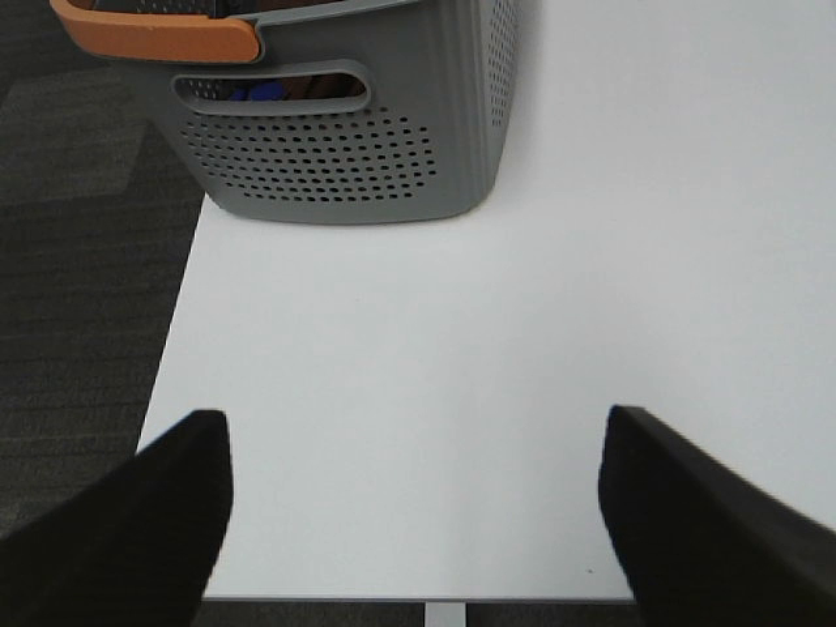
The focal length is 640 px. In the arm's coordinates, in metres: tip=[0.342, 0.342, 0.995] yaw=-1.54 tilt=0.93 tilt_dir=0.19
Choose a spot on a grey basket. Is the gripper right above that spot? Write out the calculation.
Grey basket: pixel (346, 145)
Where the gripper would land: (504, 604)
Offset right in the picture ≈ -0.080 m
Offset up in the picture ≈ 0.264 m
Picture right, in the arm's axes = (cos(yaw), sin(yaw)) = (cos(-1.54), sin(-1.54)) = (0.031, -1.000)
Picture up, in the arm's axes = (-sin(yaw), cos(yaw)) = (1.000, 0.031)
Move = offset right * picture right + offset up * picture up = -0.080 * (0.031, -1.000) + 0.264 * (1.000, 0.031) = (0.262, 0.088) m
Goal = tip + move = (0.342, 0.342) + (0.262, 0.088) = (0.604, 0.430) m
Length of the move = sqrt(0.262^2 + 0.088^2) = 0.276 m
Lined up (within 0.02 m)? 0.276 >= 0.02, so no
